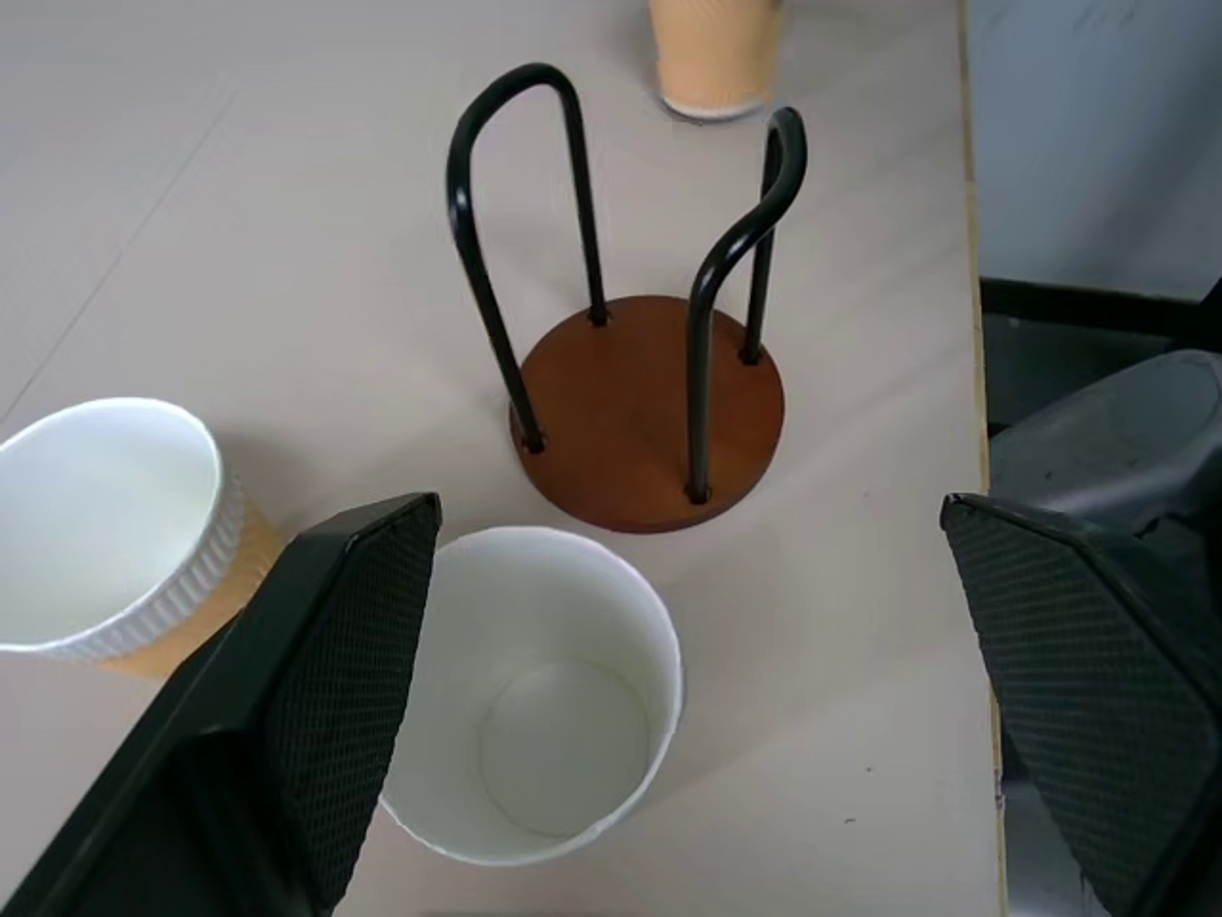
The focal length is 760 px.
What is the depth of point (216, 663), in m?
0.062
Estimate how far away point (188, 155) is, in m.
0.402
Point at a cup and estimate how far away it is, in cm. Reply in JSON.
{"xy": [138, 545], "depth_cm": 23.5}
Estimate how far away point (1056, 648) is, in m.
0.078
